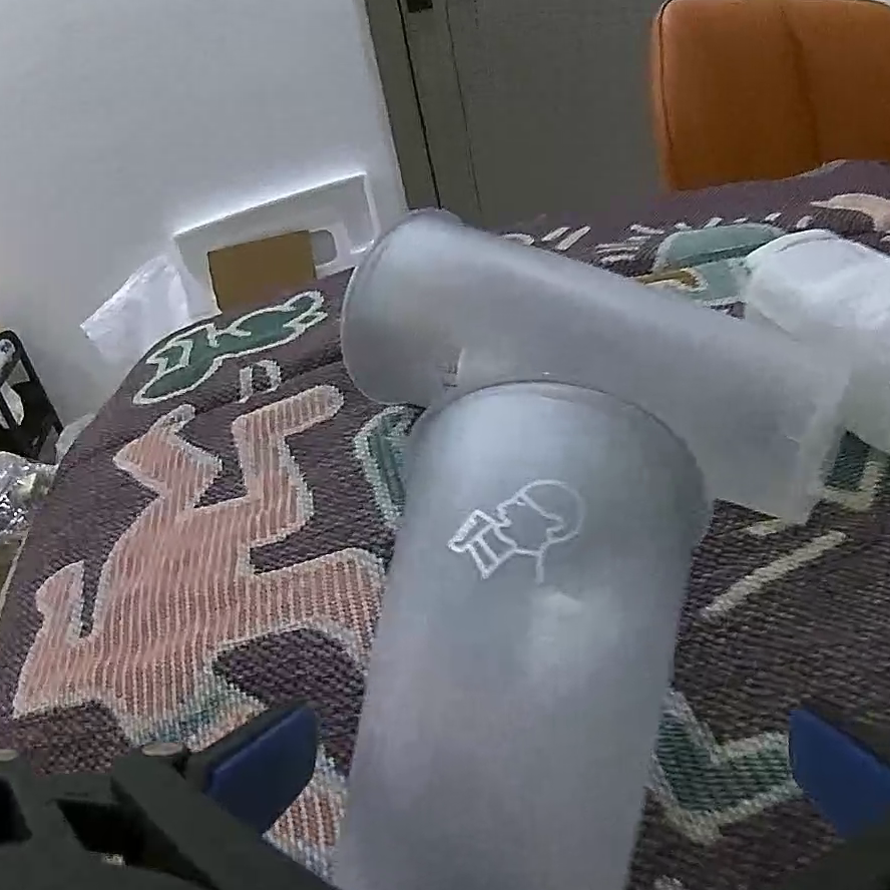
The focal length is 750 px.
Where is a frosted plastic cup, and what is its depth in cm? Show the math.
Pixel: (553, 521)
Edges: (375, 635), (665, 690)
Apparent size = sqrt((665 - 375)^2 + (690 - 635)^2) = 295 px
Real size: about 6.1 cm
Depth = focal length * real size / apparent size = 750 * 6.1 / 295 = 15.5 cm
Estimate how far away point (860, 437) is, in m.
0.252
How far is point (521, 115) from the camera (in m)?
1.465
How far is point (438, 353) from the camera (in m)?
0.259
